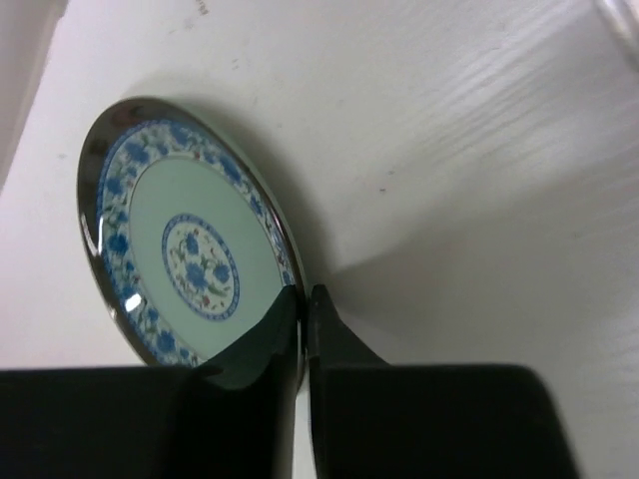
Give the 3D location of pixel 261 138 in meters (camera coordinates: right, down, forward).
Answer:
(-0.022, -0.039, 0.146)

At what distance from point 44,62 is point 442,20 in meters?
0.213

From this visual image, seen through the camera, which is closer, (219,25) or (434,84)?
(434,84)

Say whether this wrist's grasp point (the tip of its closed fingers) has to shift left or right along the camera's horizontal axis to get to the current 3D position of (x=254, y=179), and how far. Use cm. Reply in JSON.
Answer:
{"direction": "left", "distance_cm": 1.9}

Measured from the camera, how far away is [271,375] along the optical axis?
0.069 metres

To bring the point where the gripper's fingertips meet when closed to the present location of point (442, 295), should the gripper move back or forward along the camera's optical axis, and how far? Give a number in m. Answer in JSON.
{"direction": "back", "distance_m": 0.023}

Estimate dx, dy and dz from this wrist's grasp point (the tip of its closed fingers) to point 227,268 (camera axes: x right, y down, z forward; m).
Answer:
(-0.036, -0.008, 0.022)

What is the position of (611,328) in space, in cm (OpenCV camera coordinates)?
(7.6, 2.3, 10.3)

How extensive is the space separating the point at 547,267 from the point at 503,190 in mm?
24

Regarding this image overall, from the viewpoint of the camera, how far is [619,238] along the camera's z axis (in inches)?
3.77

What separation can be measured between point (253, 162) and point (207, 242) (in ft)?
0.147

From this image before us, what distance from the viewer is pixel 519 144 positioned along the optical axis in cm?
10.1

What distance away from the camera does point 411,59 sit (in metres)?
0.109

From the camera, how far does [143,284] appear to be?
21.1cm

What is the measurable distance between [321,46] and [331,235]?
0.062 m

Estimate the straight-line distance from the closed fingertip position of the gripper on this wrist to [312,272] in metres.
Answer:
0.008

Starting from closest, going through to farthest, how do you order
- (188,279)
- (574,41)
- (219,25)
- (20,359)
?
(574,41), (219,25), (188,279), (20,359)

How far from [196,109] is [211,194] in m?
0.034

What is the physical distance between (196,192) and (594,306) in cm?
14.5

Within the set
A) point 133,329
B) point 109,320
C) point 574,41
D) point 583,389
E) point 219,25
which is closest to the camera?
point 574,41

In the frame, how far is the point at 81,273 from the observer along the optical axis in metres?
0.268

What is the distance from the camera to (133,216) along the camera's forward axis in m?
0.197

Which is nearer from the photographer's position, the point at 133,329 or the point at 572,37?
the point at 572,37

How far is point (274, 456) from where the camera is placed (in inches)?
2.55

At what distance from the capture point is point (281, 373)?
0.230 feet

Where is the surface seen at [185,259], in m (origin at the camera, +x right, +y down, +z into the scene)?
(-0.064, 0.008, 0.186)
